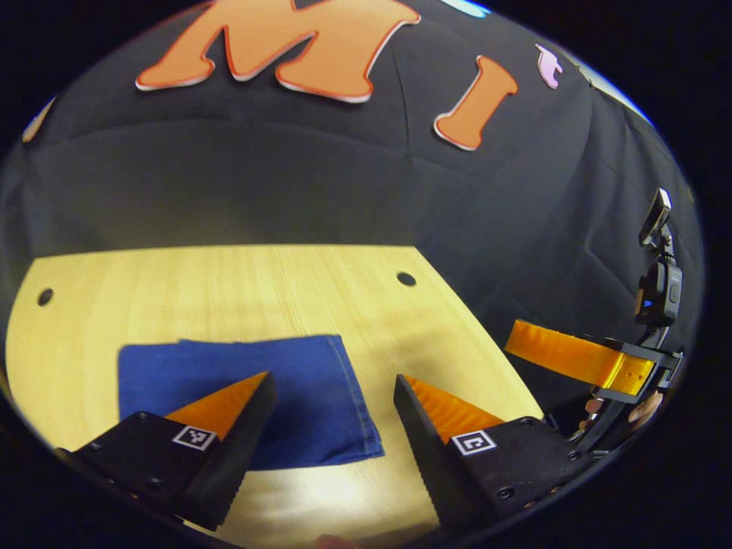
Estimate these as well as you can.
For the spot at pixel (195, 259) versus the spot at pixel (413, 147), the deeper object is the spot at pixel (195, 259).
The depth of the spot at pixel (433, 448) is 7.5 centimeters.
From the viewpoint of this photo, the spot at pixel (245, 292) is 44.6 centimeters away.
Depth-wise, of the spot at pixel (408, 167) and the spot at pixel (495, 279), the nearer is the spot at pixel (408, 167).
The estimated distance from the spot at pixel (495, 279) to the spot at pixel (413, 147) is 66.7 centimeters.
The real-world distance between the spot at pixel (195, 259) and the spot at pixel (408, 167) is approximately 50.9 centimeters.
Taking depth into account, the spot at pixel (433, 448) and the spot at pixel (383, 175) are 45.4 centimeters apart.
